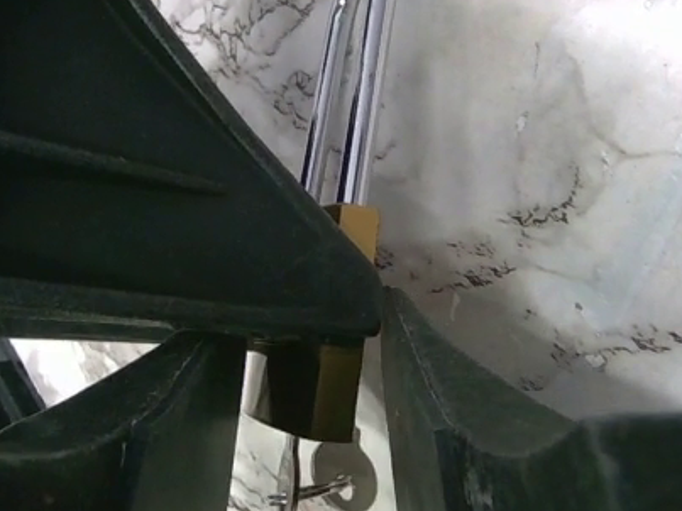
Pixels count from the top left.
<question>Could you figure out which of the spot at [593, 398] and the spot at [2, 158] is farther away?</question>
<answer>the spot at [593, 398]</answer>
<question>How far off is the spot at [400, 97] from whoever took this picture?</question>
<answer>0.175 metres</answer>
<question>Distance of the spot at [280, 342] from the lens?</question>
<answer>0.145 metres</answer>
